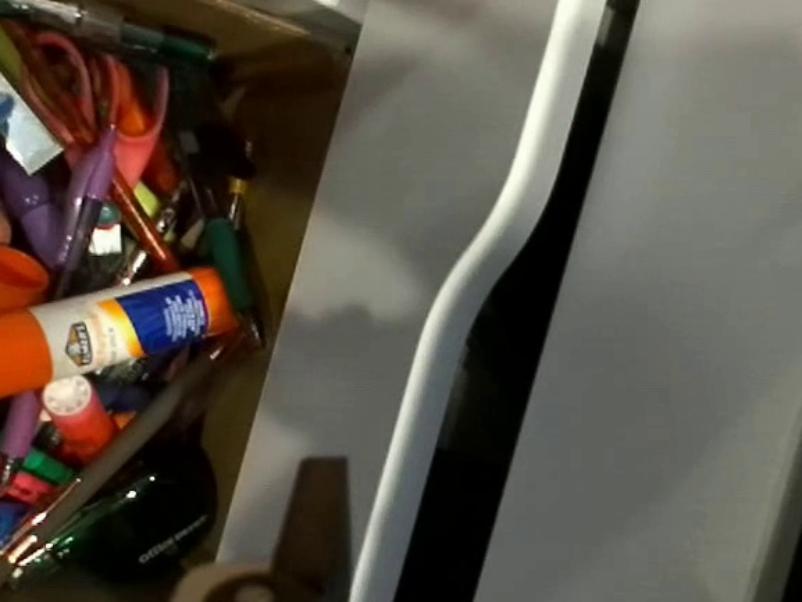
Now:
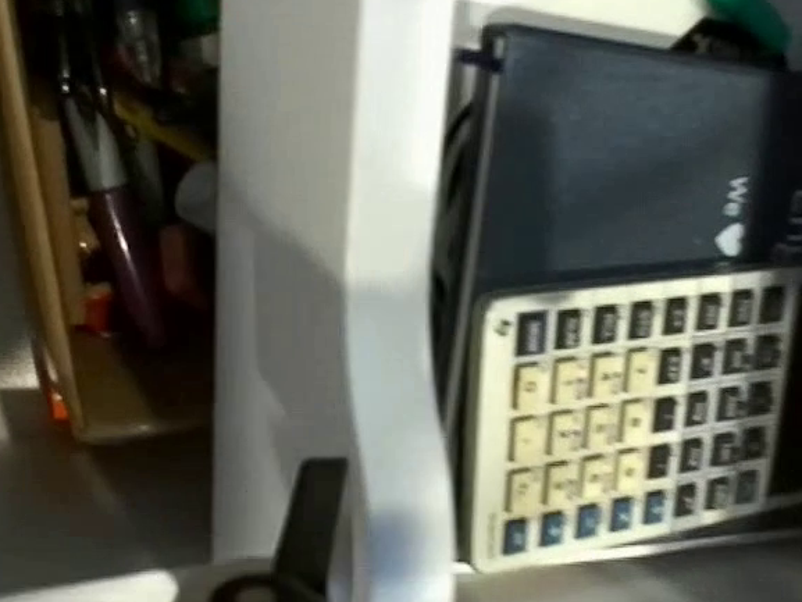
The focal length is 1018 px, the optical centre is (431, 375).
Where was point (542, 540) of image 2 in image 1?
out of view
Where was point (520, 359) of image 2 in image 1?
out of view
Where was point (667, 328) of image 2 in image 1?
out of view
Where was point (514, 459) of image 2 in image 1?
out of view
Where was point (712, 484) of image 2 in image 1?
out of view
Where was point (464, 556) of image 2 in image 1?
out of view
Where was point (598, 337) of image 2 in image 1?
out of view
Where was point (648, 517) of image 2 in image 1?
out of view
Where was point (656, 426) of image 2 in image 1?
out of view
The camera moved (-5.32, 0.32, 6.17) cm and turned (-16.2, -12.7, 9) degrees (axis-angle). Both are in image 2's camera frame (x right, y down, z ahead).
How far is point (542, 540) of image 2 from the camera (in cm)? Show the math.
Match in image 1: out of view, so can't triangulate
Estimated depth ≈ 25.4 cm
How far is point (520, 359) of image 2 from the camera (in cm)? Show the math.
Match in image 1: out of view, so can't triangulate
Estimated depth ≈ 23.4 cm
